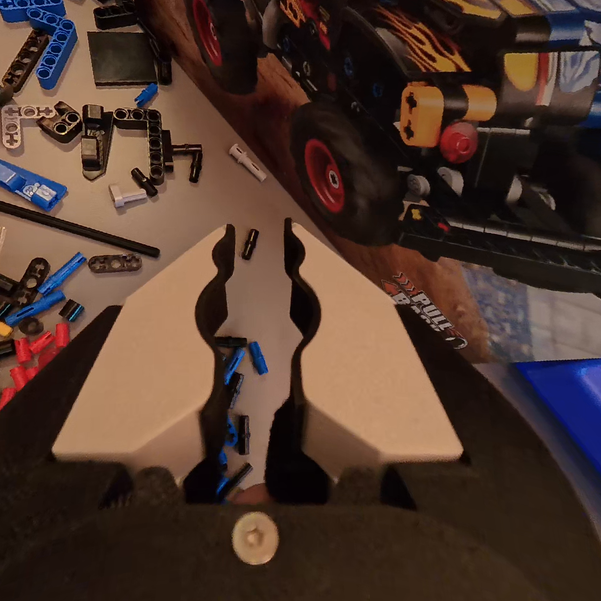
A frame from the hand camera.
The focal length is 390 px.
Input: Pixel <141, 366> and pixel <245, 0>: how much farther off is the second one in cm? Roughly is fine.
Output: 7 centimeters.
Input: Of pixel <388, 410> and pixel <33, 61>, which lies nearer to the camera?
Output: Pixel <388, 410>.
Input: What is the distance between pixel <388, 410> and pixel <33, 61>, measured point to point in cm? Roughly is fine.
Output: 23 centimeters.
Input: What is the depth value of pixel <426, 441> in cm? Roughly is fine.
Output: 7 centimeters.
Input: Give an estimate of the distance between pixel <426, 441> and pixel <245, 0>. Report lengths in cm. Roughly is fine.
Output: 16 centimeters.
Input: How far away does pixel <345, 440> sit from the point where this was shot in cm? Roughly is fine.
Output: 7 centimeters.
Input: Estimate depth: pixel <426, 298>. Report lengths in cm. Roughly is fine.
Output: 19 centimeters.
